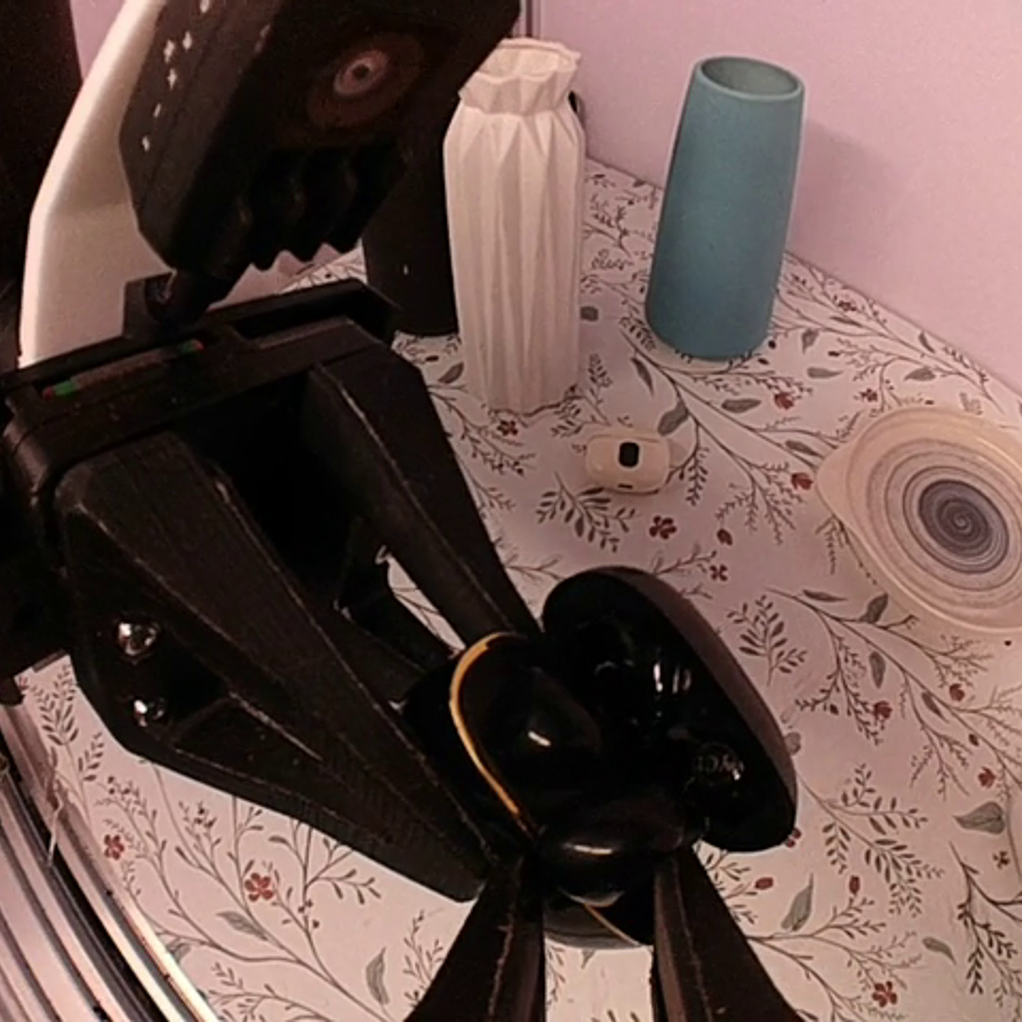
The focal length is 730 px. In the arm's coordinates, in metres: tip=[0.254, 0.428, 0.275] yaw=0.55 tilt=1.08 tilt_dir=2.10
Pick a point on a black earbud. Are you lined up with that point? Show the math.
Black earbud: pixel (624, 835)
Going straight down, the gripper lands at: (577, 946)
Gap right in the picture ≈ 0.003 m
Gap up in the picture ≈ 0.004 m
Picture right, in the arm's axes = (cos(yaw), sin(yaw)) = (cos(0.55), sin(0.55)) = (0.853, 0.523)
Picture up, in the arm's axes = (-sin(yaw), cos(yaw)) = (-0.523, 0.853)
Move = gap right × picture right + gap up × picture up = 0.003 × (0.853, 0.523) + 0.004 × (-0.523, 0.853) = (0.000, 0.005) m
Target = tip + move = (0.254, 0.428) + (0.000, 0.005) = (0.254, 0.433) m
Length of the move = √(0.000² + 0.005²) = 0.005 m
Lined up (within 0.02 m)? 0.005 < 0.02, so yes
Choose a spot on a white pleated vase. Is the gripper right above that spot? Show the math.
White pleated vase: pixel (514, 213)
Going straight down, the gripper lands at: (577, 946)
Gap right in the picture ≈ -0.034 m
Gap up in the picture ≈ 0.335 m
Picture right, in the arm's axes = (cos(yaw), sin(yaw)) = (cos(0.55), sin(0.55)) = (0.853, 0.523)
Picture up, in the arm's axes = (-sin(yaw), cos(yaw)) = (-0.523, 0.853)
Move = gap right × picture right + gap up × picture up = -0.034 × (0.853, 0.523) + 0.335 × (-0.523, 0.853) = (-0.204, 0.268) m
Target = tip + move = (0.254, 0.428) + (-0.204, 0.268) = (0.050, 0.696) m
Length of the move = √((-0.204)² + 0.268²) = 0.337 m
Lined up (within 0.02 m)? 0.337 ≥ 0.02, so no
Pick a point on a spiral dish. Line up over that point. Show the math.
Spiral dish: pixel (963, 518)
Going straight down, the gripper lands at: (577, 946)
Gap right in the picture ≈ 0.266 m
Gap up in the picture ≈ 0.246 m
Picture right, in the arm's axes = (cos(yaw), sin(yaw)) = (cos(0.55), sin(0.55)) = (0.853, 0.523)
Picture up, in the arm's axes = (-sin(yaw), cos(yaw)) = (-0.523, 0.853)
Move = gap right × picture right + gap up × picture up = 0.266 × (0.853, 0.523) + 0.246 × (-0.523, 0.853) = (0.098, 0.349) m
Target = tip + move = (0.254, 0.428) + (0.098, 0.349) = (0.352, 0.777) m
Length of the move = √(0.098² + 0.349²) = 0.362 m
Lined up before moving (within 0.02 m)? 0.362 ≥ 0.02, so no
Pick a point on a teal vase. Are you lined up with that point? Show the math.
Teal vase: pixel (722, 205)
Going straight down, the gripper lands at: (577, 946)
Gap right in the picture ≈ 0.095 m
Gap up in the picture ≈ 0.397 m
Picture right, in the arm's axes = (cos(yaw), sin(yaw)) = (cos(0.55), sin(0.55)) = (0.853, 0.523)
Picture up, in the arm's axes = (-sin(yaw), cos(yaw)) = (-0.523, 0.853)
Move = gap right × picture right + gap up × picture up = 0.095 × (0.853, 0.523) + 0.397 × (-0.523, 0.853) = (-0.127, 0.388) m
Target = tip + move = (0.254, 0.428) + (-0.127, 0.388) = (0.127, 0.816) m
Length of the move = √((-0.127)² + 0.388²) = 0.408 m
Lined up (within 0.02 m)? 0.408 ≥ 0.02, so no
